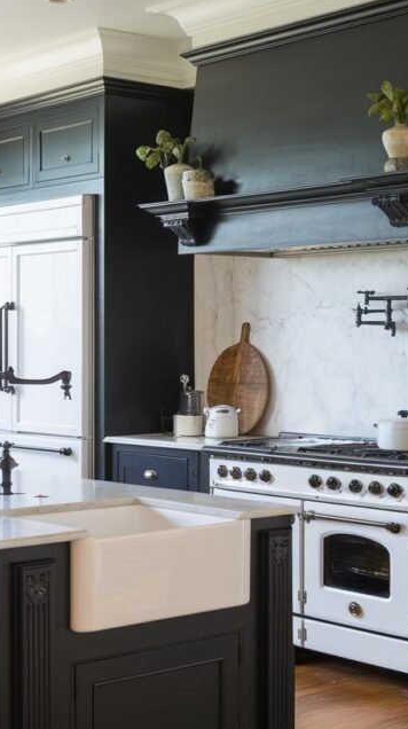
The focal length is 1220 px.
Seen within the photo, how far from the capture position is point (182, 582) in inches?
124

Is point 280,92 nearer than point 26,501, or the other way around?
point 26,501

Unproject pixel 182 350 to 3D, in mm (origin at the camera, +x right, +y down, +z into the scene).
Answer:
(-113, -76, 6529)

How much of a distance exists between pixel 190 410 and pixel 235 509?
276 cm

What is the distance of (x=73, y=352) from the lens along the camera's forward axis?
20.5ft

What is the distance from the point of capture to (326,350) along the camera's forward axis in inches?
231

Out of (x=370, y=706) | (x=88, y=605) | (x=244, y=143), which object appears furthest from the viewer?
(x=244, y=143)

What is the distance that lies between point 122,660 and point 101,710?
0.13 m

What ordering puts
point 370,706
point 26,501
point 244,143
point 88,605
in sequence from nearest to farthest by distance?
1. point 88,605
2. point 26,501
3. point 370,706
4. point 244,143

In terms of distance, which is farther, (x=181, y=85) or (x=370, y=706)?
(x=181, y=85)

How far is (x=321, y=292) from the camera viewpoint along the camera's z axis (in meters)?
5.89

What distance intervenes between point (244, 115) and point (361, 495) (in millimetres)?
1796

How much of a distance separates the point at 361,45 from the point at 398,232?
79 cm

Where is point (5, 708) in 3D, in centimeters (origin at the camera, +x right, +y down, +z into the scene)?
(-47, 81, 284)

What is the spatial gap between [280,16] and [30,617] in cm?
326

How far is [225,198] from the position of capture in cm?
549

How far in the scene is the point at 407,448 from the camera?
16.5 ft

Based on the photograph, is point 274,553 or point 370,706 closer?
point 274,553

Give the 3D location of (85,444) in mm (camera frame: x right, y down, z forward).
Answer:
(-605, 406, 6218)

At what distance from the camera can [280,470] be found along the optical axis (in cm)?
523

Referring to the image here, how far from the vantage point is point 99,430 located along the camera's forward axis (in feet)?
20.4

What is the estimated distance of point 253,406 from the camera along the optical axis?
244 inches

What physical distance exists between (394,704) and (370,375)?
1612 mm
